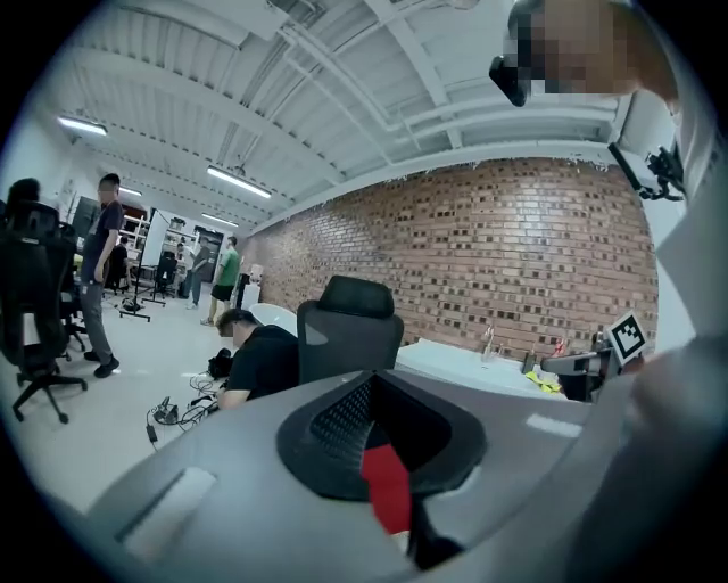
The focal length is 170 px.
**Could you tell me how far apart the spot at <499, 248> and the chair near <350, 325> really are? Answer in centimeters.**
Somewhere around 115.6 centimeters.

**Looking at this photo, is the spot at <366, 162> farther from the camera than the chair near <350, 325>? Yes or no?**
Yes.

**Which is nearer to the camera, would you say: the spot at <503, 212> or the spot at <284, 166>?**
The spot at <503, 212>, it seems.

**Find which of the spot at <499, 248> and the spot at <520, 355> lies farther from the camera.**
I think the spot at <499, 248>.

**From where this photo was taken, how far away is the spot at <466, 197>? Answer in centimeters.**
Around 123.7 centimeters.

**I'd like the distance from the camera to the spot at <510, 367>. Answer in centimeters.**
84.3 centimeters or so.

